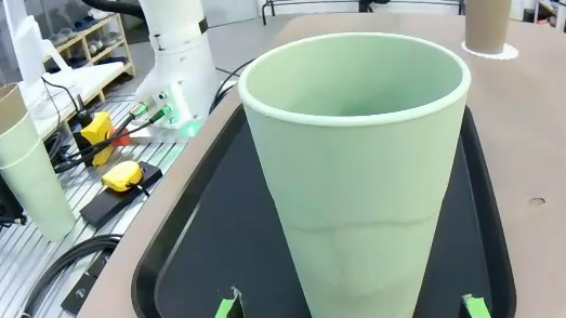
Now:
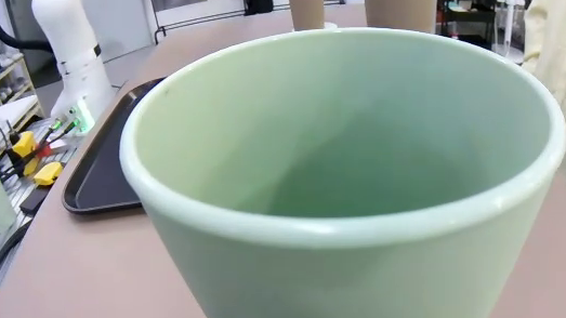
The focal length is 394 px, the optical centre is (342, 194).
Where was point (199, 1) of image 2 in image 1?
out of view
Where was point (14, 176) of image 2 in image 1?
[80, 165]
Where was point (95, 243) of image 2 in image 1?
out of view
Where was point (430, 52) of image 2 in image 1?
moved
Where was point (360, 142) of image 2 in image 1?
out of view
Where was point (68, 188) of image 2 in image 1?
[144, 271]
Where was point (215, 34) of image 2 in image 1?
[358, 30]
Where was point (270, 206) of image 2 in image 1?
out of view
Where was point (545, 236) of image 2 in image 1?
out of view
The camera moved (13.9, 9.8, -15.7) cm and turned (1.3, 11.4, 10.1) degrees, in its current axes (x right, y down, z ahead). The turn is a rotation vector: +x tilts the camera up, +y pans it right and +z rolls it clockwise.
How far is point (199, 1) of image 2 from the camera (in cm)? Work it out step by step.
Match in image 1: out of view, so can't triangulate
Estimated depth: about 359.7 cm
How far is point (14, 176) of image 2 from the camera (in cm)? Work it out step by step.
Match in image 1: (80, 165)
Lens distortion: too large to triangulate
Estimated depth: about 71.0 cm
